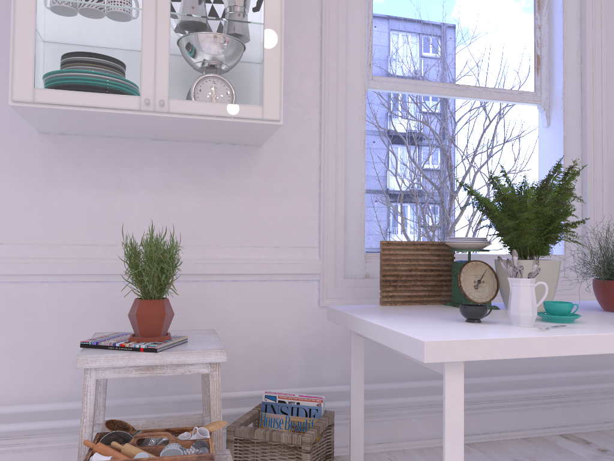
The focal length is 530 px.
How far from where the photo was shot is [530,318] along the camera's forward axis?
1.43m

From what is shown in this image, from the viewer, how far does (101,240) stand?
6.48 ft

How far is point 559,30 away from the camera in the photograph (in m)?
2.61

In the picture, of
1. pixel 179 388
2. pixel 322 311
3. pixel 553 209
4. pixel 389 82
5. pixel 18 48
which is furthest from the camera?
pixel 389 82

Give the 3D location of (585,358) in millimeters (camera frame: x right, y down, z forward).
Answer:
(1322, 608, 2525)

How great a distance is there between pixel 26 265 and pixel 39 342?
0.28m

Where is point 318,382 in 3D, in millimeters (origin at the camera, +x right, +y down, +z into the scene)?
(48, 620, 2179)

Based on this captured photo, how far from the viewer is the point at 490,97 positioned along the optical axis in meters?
2.58

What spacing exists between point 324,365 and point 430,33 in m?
1.61

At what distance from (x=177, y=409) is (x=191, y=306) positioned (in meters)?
0.39

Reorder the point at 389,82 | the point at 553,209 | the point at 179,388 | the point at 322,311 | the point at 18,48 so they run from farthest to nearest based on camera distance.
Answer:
the point at 389,82 → the point at 322,311 → the point at 179,388 → the point at 553,209 → the point at 18,48

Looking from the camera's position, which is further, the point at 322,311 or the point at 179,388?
the point at 322,311

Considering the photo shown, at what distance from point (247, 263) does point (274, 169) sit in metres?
0.40

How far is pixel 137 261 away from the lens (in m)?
1.57

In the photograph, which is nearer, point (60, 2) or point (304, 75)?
point (60, 2)

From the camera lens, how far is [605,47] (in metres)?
2.59

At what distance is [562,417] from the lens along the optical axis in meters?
2.46

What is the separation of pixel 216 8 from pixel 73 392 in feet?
4.71

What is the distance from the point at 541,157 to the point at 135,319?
217 centimetres

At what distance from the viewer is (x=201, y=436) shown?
1378 mm

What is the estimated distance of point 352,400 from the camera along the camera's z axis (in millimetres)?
1870

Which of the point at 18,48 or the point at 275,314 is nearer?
the point at 18,48

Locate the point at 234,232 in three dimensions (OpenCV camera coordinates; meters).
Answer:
(-0.29, 0.01, 2.11)
